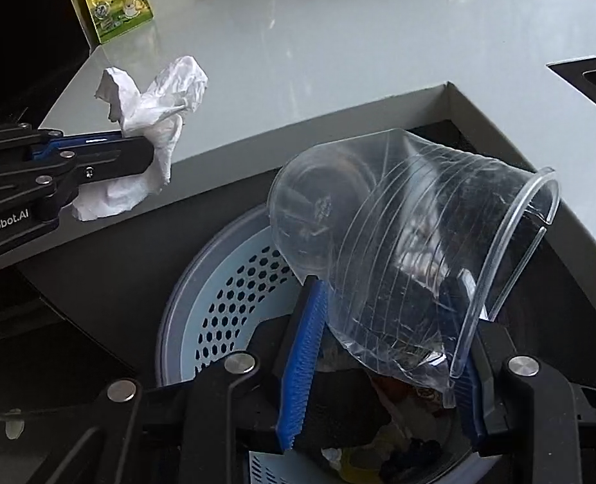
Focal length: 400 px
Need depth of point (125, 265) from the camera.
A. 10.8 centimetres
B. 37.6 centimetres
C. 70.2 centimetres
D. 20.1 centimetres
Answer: B
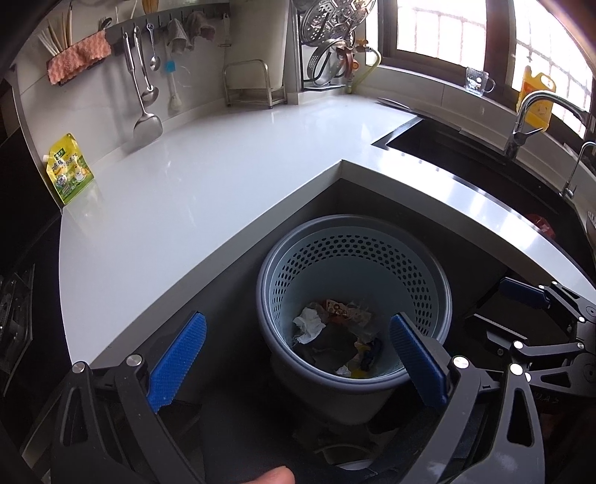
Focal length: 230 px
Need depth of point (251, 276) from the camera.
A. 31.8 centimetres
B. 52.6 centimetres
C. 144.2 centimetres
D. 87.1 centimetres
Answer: A
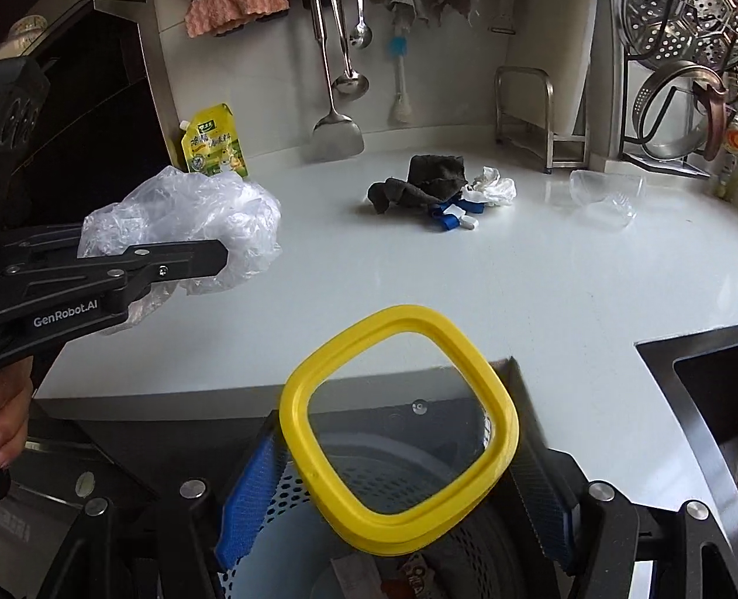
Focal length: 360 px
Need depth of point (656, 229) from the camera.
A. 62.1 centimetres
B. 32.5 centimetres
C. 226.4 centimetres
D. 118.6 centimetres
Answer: B
